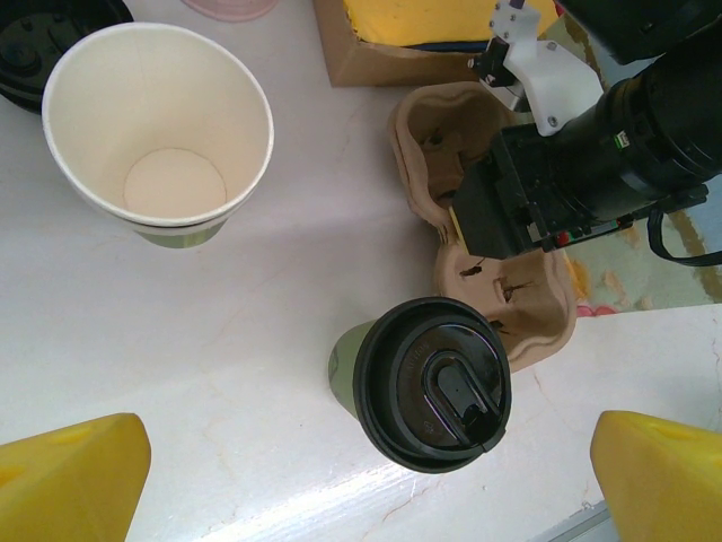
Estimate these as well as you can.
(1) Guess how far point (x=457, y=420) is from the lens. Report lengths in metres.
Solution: approx. 0.215 metres
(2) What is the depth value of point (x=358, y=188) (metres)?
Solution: approx. 0.349 metres
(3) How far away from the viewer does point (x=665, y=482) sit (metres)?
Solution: approx. 0.072 metres
